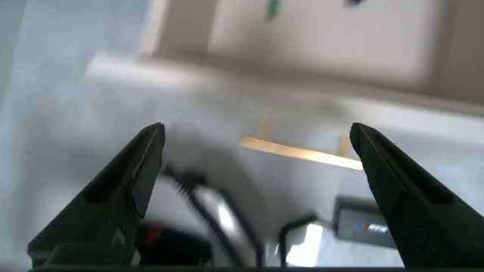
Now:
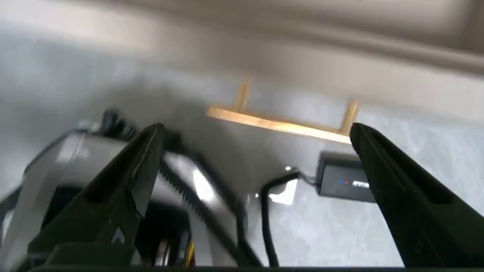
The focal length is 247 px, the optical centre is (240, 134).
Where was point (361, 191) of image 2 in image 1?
[379, 237]
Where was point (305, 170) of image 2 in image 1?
[322, 214]
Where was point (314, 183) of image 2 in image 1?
[332, 226]
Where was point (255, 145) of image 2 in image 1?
[274, 188]
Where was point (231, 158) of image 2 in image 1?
[251, 200]
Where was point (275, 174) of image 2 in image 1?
[294, 217]
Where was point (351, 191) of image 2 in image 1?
[368, 236]
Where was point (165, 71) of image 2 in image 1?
[197, 121]
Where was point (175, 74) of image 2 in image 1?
[205, 124]
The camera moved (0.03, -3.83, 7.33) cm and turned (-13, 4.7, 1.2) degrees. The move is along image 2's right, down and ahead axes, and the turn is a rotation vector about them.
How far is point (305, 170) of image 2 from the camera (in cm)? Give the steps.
In image 1: (322, 214)
Lens distortion: small
Without the rotation = (322, 214) rotated by (13, -4.7, -1.2) degrees = (298, 153)
Disparity in y = 153 − 170 = -17 px
Pixels from centre = 153 − 134 = 19 px
Depth = (focal length × move down − pixels from centre × move ahead) ÷ disparity = (247 × (-3.83) − 19 × 7.33) ÷ (-17) = (-946.01 − 139.27) ÷ (-17) = -1085.28 ÷ (-17) = 63.8 cm
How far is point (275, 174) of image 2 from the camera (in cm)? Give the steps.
In image 1: (294, 217)
Lens distortion: small
Without the rotation = (294, 217) rotated by (13, -4.7, -1.2) degrees = (272, 157)
Disparity in y = 157 − 174 = -17 px
Pixels from centre = 157 − 134 = 23 px
Depth = (focal length × move down − pixels from centre × move ahead) ÷ disparity = (247 × (-3.83) − 23 × 7.33) ÷ (-17) = (-946.01 − 168.59) ÷ (-17) = -1114.6 ÷ (-17) = 65.6 cm
